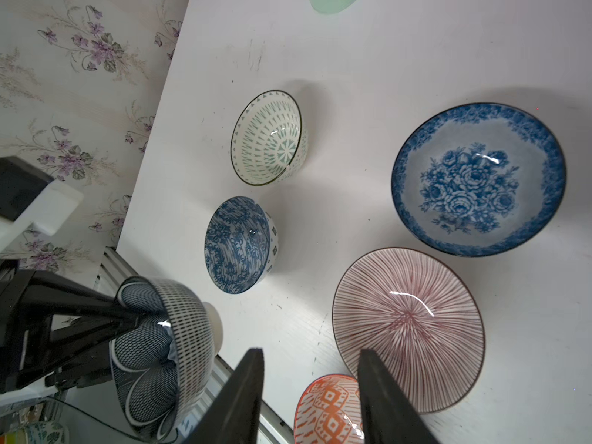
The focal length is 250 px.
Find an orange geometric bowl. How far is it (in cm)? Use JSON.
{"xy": [329, 420], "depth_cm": 26.6}
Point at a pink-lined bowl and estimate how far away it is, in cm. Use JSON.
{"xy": [405, 310], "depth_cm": 23.6}
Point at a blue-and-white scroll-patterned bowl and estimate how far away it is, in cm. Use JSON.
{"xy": [479, 174], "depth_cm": 23.4}
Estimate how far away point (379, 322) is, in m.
0.242
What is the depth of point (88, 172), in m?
0.561
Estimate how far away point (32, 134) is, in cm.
47.9
